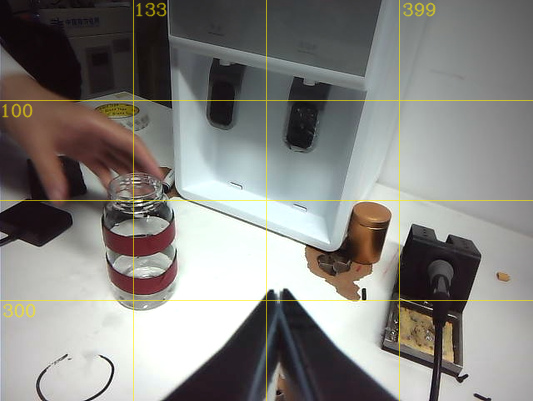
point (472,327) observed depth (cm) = 39.9
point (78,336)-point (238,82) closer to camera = point (78,336)
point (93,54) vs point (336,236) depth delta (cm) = 127.9
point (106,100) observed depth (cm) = 83.5
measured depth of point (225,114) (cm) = 43.9
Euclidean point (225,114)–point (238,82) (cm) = 4.0
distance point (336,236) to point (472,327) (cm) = 17.0
